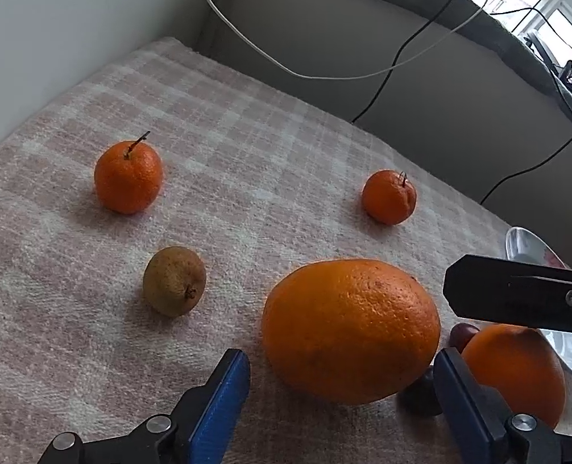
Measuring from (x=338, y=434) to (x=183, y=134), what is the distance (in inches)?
8.05

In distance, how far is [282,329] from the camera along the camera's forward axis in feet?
0.388

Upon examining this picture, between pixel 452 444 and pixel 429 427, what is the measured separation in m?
0.019

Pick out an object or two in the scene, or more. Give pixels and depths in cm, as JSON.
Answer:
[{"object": "brownish fruit", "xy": [174, 280], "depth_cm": 13.2}, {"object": "table", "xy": [66, 398], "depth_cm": 10.2}, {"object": "big orange", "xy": [351, 330], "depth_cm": 10.7}]

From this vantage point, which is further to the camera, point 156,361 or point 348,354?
point 156,361

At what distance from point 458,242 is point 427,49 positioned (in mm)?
252

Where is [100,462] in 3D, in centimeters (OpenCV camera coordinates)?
(-4.8, 5.3, 6.3)

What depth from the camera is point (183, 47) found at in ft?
1.017

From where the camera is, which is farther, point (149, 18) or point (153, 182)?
point (149, 18)

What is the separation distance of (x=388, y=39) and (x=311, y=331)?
15.97 inches

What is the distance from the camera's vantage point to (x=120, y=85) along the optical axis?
233 millimetres

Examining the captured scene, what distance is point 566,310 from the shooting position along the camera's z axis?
0.229 ft

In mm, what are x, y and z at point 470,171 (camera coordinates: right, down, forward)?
(278, -98, 477)

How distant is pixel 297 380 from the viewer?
118 millimetres

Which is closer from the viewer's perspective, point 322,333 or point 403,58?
point 322,333

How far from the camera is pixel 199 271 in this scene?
0.464ft

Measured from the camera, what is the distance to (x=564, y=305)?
0.230 feet

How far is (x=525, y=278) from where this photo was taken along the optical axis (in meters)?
0.079
